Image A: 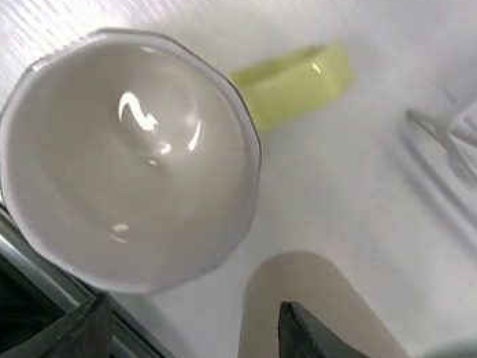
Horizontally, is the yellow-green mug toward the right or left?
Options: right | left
left
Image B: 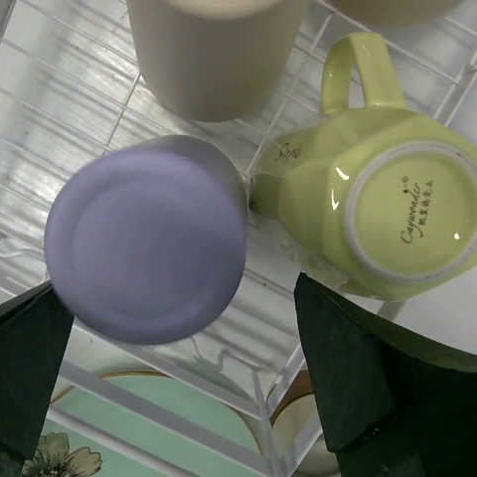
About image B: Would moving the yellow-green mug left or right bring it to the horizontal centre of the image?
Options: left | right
left
